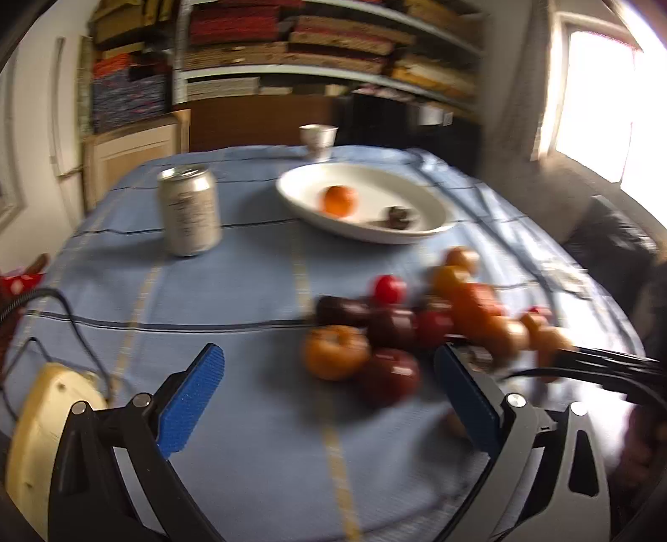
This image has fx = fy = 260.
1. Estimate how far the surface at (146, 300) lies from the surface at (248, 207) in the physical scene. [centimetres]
21 cm
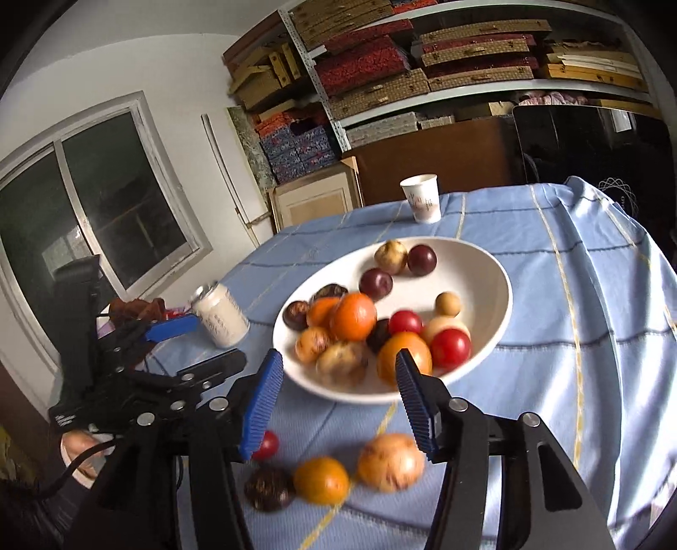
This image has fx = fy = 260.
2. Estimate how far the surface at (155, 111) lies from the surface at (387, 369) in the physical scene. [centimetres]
175 cm
